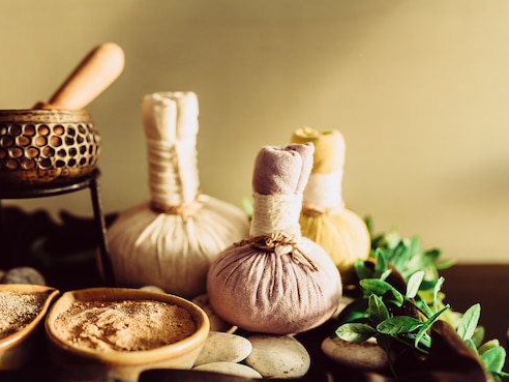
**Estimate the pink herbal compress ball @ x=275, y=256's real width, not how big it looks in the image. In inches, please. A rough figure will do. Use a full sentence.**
A gripper closing on the pink herbal compress ball @ x=275, y=256 needs an opening of about 4 inches.

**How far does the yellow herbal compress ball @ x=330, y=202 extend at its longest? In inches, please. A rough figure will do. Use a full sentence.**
Lengthwise, the yellow herbal compress ball @ x=330, y=202 comes in at around 6 inches.

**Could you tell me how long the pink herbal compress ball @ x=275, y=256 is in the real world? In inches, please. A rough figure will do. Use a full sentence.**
At full length, the pink herbal compress ball @ x=275, y=256 measures close to 6 inches.

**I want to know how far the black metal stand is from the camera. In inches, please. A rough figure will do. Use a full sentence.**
The black metal stand lies at roughly 24 inches from the camera.

